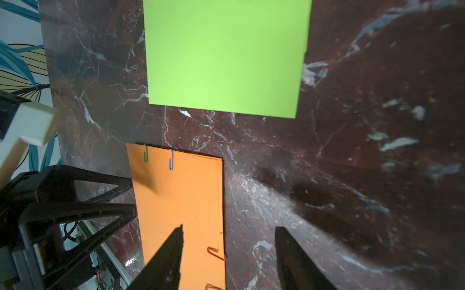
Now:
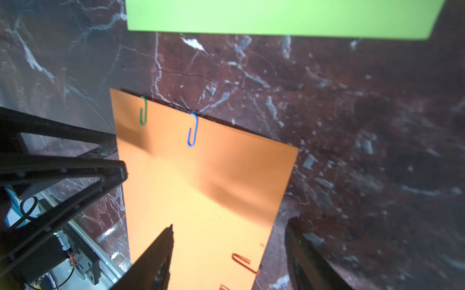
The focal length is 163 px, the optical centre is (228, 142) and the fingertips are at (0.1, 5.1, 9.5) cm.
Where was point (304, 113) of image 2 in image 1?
[246, 156]
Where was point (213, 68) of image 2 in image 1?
[197, 128]
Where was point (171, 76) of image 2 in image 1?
[173, 131]
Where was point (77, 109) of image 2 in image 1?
[114, 150]
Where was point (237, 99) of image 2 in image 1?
[210, 146]
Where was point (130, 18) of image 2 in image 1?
[150, 97]
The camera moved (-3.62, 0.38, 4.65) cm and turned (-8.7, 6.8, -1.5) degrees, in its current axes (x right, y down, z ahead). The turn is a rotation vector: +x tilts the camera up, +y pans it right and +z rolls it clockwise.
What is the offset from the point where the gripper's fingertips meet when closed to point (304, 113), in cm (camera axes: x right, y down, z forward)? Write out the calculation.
In image 1: (246, 156)
Lens distortion: small
Without the rotation = (246, 156) rotated by (8.7, -6.8, 1.5) degrees = (226, 131)
Parallax in x = 226 - 304 = -78 px
Pixels from centre = 226 - 228 = -2 px
Depth = (focal length * move right - pixels from centre * move ahead) / parallax = (163 * (-3.62) - (-2) * 4.65) / (-78) = (-590.06 - (-9.3)) / (-78) = -580.76 / (-78) = 7.4 cm
Right of the camera = (x - centre x) * depth / focal length = (304 - 228) * 7.4 / 163 = 3.5 cm
Down from the camera = (y - centre y) * depth / focal length = (113 - 142) * 7.4 / 163 = -1.3 cm
Offset = (right, down, depth) - fingertips = (3.5, -1.3, 7.4) - (0.1, 5.1, 9.5) = (3.4, -6.4, -2.1) cm
Between the fingers? no
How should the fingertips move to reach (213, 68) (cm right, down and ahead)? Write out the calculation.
In image 1: (197, 128)
Lens distortion: small
Without the rotation = (197, 128) rotated by (8.7, -6.8, 1.5) degrees = (176, 101)
Parallax in x = 176 - 213 = -37 px
Pixels from centre = 176 - 228 = -52 px
Depth = (focal length * move right - pixels from centre * move ahead) / parallax = (163 * (-3.62) - (-52) * 4.65) / (-37) = (-590.06 - (-241.8)) / (-37) = -348.26 / (-37) = 9.4 cm
Right of the camera ~ -0.8 cm
Down from the camera ~ -4.0 cm
Offset = (right, down, depth) - fingertips = (-0.8, -4.0, 9.4) - (0.1, 5.1, 9.5) = (-0.9, -9.1, -0.1) cm
Between the fingers? no
